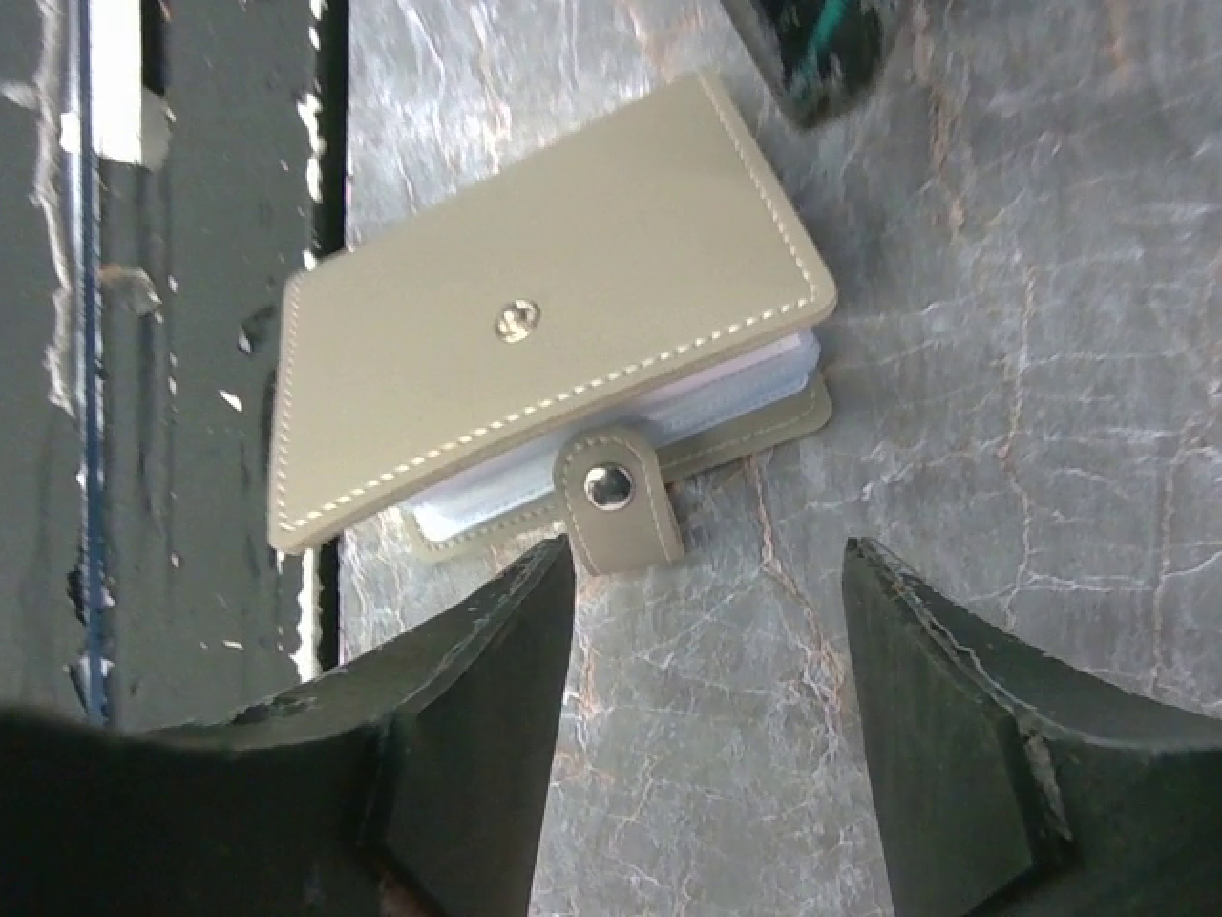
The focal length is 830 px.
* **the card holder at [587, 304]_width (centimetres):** 10.3
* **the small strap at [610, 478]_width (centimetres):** 2.1
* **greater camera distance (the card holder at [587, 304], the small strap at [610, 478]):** small strap
